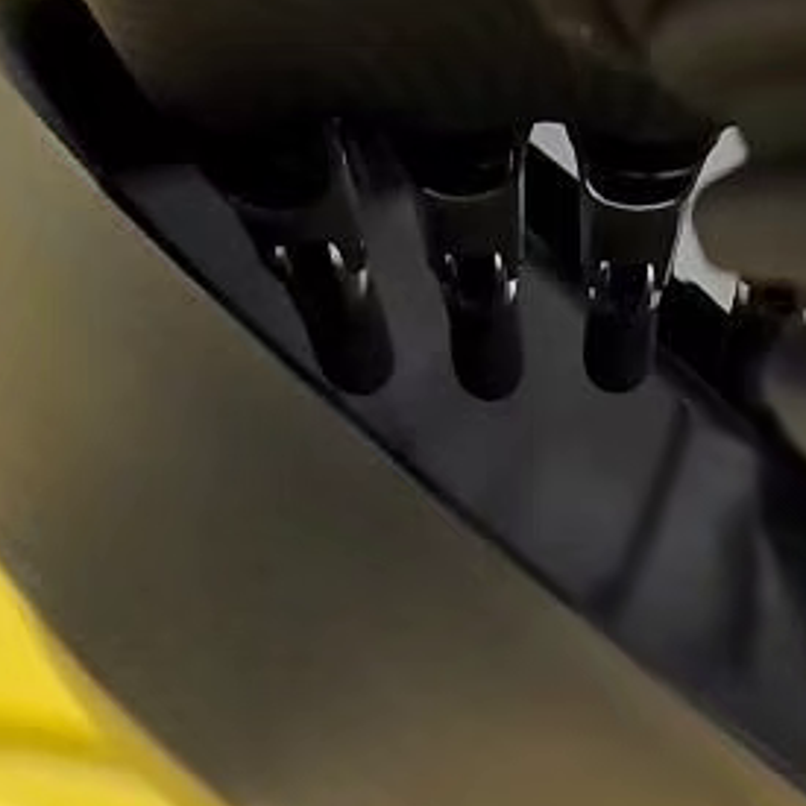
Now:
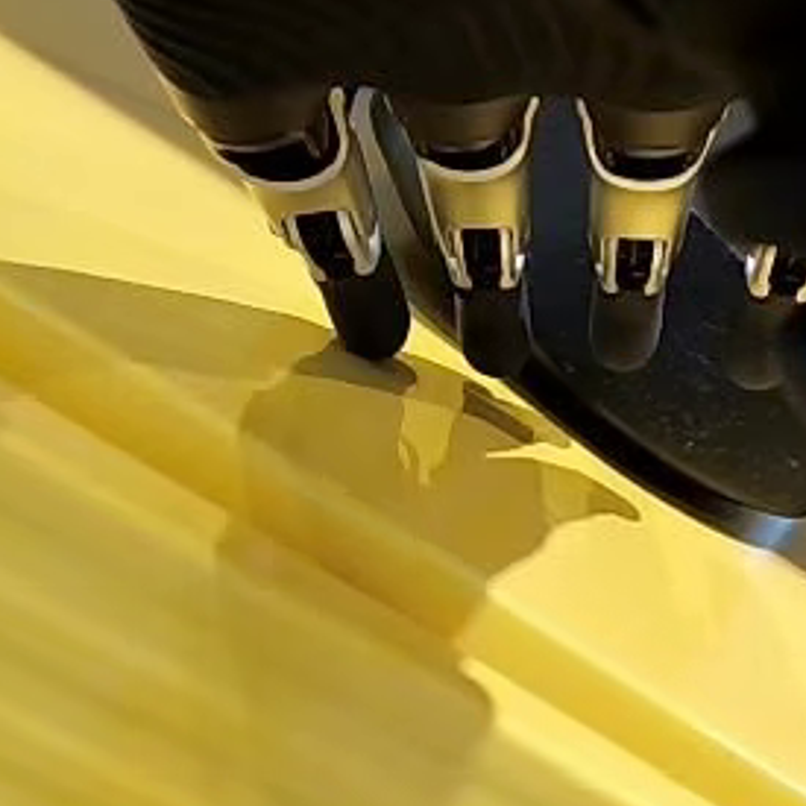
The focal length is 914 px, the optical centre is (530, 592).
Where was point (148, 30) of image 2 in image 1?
on the gripper
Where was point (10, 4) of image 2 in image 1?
out of view
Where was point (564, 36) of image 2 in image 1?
on the gripper
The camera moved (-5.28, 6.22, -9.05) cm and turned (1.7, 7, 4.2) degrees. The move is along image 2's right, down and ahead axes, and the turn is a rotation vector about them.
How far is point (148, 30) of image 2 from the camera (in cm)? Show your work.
Same point in image 1: it moves with the camera, so can't triangulate
Depth by eye: about 8.4 cm
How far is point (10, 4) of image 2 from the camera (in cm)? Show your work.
Same point in image 1: out of view, so can't triangulate
Depth by eye: about 17.4 cm
